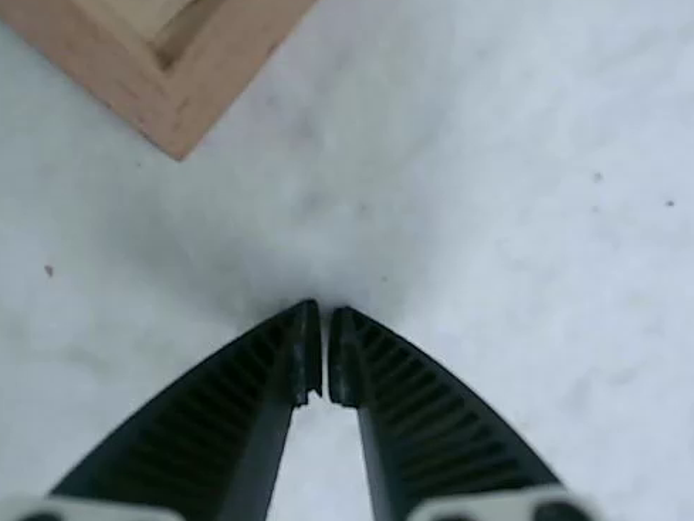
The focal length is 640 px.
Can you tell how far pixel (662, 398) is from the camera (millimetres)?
about 125 millimetres
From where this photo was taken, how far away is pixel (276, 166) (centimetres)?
about 10.5 centimetres
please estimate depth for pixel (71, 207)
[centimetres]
about 10.9 centimetres
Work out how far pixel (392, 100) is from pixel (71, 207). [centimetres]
about 5.7 centimetres
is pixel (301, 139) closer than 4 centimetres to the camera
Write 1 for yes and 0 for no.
0
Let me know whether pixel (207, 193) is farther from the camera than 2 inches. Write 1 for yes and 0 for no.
1
